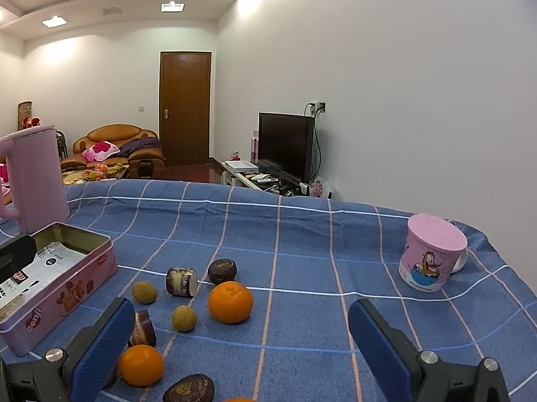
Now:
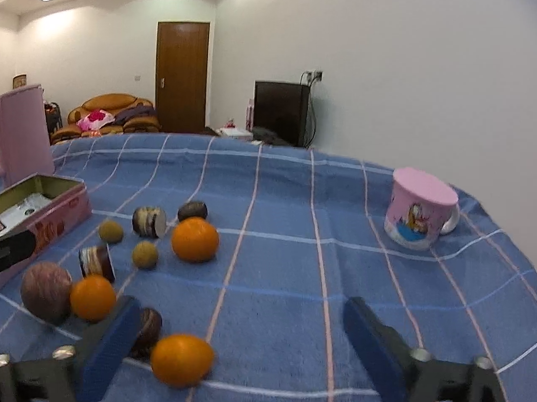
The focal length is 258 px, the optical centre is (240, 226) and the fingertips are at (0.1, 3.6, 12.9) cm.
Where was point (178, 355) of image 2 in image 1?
out of view
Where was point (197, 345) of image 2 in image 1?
out of view
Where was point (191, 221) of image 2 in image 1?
[227, 286]
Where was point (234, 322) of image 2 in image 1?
[276, 380]
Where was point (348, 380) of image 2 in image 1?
out of view
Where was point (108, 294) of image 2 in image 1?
[157, 363]
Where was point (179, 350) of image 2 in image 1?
out of view
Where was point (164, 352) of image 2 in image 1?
out of view
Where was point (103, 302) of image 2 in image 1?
[154, 370]
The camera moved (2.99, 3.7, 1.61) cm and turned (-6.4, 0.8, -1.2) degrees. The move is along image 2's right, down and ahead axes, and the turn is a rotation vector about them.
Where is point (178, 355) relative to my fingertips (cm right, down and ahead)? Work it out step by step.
Match in image 1: out of view, so can't triangulate
Estimated depth ≈ 13.4 cm
Right of the camera ≈ -3.7 cm
Down from the camera ≈ 7.6 cm
Offset = (right, down, depth) - fingertips = (-3.7, 7.6, 13.4) - (0.1, 3.6, 12.9) = (-3.8, 4.0, 0.5) cm
Between the fingers? no
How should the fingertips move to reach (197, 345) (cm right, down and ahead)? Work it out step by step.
Match in image 1: out of view, so can't triangulate
Estimated depth ≈ 14.5 cm
Right of the camera ≈ -2.7 cm
Down from the camera ≈ 7.4 cm
Offset = (right, down, depth) - fingertips = (-2.7, 7.4, 14.5) - (0.1, 3.6, 12.9) = (-2.8, 3.8, 1.6) cm
Between the fingers? no
